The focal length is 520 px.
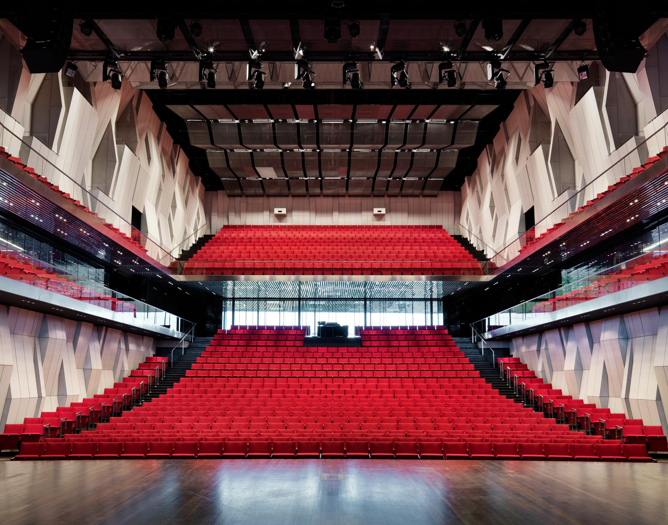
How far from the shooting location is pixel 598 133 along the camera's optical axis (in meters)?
12.9

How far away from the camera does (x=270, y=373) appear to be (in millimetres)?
15641

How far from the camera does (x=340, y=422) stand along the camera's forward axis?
11258 mm

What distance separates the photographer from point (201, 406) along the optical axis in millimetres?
12281

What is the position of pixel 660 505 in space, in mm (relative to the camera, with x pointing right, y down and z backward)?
(3619, 2699, -5789)

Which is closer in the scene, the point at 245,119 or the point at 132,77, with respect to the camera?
the point at 132,77

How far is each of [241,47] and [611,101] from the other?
884cm

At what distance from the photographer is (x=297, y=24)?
11.5 m

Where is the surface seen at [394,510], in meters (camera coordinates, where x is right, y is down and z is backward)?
(0.65, 2.67, -5.62)

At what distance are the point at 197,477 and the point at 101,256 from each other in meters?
8.57

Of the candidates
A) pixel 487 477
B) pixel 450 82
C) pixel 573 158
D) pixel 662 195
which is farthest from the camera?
pixel 573 158

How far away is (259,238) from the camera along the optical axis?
2177cm

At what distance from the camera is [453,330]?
69.5ft

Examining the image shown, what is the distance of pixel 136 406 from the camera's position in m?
13.4

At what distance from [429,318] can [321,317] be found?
15.1 feet

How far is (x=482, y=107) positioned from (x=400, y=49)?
5.84 m

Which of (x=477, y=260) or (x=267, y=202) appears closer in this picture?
(x=477, y=260)

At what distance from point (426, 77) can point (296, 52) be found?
4864mm

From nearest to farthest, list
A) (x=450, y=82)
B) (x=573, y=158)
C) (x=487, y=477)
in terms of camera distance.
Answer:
(x=487, y=477), (x=450, y=82), (x=573, y=158)

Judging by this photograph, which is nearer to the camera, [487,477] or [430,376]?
[487,477]

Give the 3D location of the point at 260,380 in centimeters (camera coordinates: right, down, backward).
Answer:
(-208, 334, -1474)

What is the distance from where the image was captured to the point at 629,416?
11.1 metres

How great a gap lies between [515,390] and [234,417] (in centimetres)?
817
